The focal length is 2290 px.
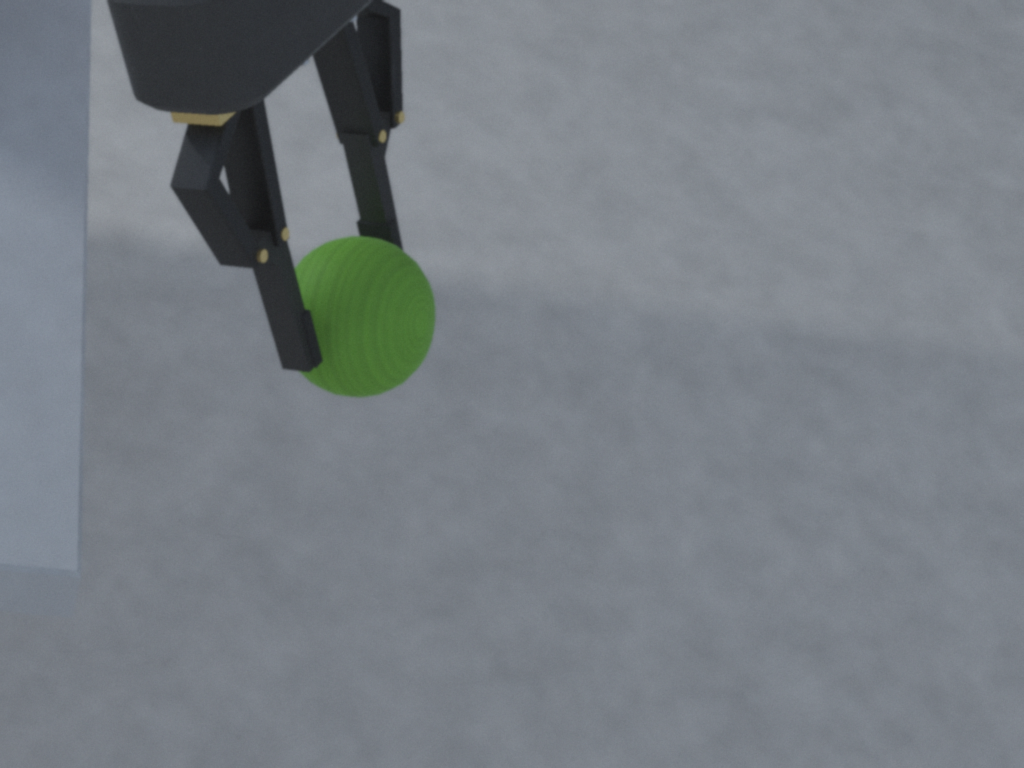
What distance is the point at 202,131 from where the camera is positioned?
76.2 cm

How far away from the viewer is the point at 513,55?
2555 mm

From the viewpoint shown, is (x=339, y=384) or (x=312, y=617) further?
(x=312, y=617)

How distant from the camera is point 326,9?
772 mm

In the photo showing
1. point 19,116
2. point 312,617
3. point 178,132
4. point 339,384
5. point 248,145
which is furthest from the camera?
point 178,132

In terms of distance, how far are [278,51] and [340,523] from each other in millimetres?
1229

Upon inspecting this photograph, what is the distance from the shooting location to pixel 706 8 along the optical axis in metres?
2.745

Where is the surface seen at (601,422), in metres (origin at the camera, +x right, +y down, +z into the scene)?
(0.084, 0.036, 2.144)

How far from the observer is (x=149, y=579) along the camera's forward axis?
1850 mm

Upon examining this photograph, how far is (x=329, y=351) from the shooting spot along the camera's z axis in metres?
0.829

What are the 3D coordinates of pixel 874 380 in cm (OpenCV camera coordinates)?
(36.5, -0.4, 230.6)

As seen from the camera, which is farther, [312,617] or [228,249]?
[312,617]

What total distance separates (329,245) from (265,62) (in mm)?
114

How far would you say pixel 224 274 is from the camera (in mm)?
2148

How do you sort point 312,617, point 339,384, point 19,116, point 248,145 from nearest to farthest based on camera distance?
point 248,145, point 339,384, point 19,116, point 312,617

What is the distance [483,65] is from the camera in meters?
2.524

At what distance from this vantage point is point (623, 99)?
2.552 metres

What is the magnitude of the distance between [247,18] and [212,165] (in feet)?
0.173

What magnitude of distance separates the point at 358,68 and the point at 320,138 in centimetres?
152.8

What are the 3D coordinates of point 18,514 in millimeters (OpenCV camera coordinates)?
(-210, 56, 975)

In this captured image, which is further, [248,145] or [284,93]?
[284,93]

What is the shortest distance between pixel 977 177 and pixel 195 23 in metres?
2.020

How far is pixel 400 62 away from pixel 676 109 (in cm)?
173.6
